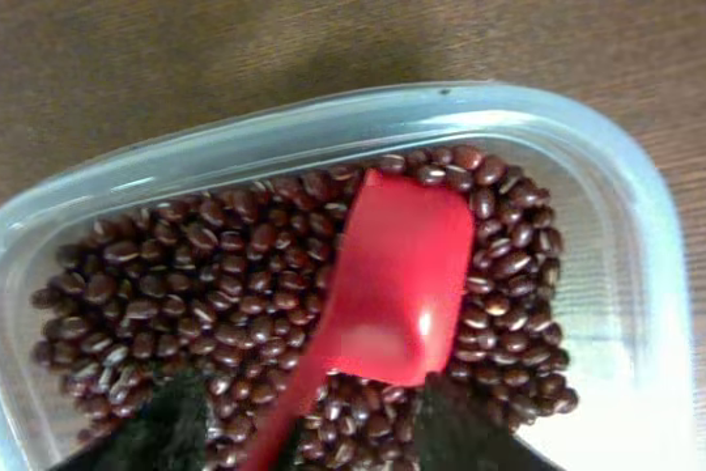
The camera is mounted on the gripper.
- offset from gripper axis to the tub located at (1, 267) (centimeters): 7.2 to the left, then 2.4 up
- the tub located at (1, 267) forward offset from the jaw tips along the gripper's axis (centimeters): 1.2
